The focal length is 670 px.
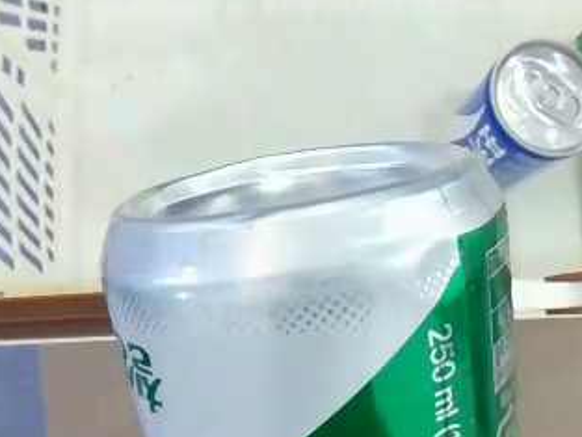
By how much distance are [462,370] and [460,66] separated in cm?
35.3

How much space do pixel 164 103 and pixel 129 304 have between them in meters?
0.336

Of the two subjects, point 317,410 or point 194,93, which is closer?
point 317,410

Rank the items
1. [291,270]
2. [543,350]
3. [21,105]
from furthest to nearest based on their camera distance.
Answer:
[543,350] > [21,105] > [291,270]

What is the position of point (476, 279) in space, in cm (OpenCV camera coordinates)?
(2.2, 0.7, 7.9)

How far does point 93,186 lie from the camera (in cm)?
39.6

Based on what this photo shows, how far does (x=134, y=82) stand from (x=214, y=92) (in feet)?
0.166

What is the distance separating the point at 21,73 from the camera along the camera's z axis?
317mm

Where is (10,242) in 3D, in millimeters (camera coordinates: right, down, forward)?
(-131, 8, 297)

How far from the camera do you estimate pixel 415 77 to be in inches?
15.80

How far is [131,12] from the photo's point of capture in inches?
16.18

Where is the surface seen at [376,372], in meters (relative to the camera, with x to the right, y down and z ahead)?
(0.010, 0.017, 0.075)

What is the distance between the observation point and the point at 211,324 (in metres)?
0.076

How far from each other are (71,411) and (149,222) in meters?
0.346

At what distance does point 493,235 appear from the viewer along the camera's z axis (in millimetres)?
81

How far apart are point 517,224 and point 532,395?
10.4cm

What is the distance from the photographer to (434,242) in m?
0.075

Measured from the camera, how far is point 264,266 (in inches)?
2.88

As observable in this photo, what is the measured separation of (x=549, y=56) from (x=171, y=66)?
0.748 ft

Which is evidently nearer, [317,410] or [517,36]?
[317,410]

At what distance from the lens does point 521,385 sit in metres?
0.379

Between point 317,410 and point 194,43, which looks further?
point 194,43

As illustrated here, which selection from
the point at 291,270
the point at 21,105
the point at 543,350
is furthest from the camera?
the point at 543,350
